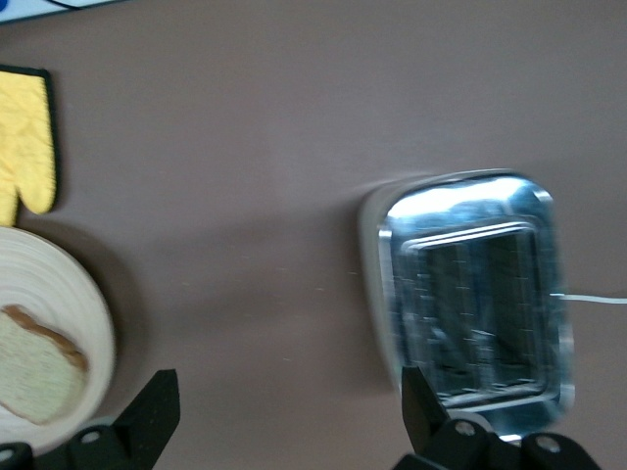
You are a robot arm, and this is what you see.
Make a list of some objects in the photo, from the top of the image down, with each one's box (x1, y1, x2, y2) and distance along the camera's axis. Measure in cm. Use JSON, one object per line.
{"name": "yellow oven mitt", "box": [0, 66, 58, 226], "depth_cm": 48.6}
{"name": "white plate", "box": [0, 227, 115, 454], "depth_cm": 49.5}
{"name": "bread slice", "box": [0, 306, 88, 425], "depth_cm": 51.1}

